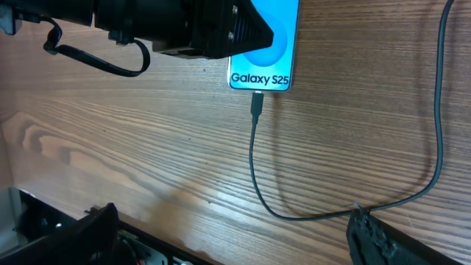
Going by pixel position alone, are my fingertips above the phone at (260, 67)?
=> No.
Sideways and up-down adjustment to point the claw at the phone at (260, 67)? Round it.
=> Roughly 3 centimetres right and 3 centimetres up.
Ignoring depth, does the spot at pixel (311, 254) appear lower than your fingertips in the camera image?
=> Yes.
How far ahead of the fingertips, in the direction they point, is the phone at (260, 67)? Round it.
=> Something like 20 centimetres.
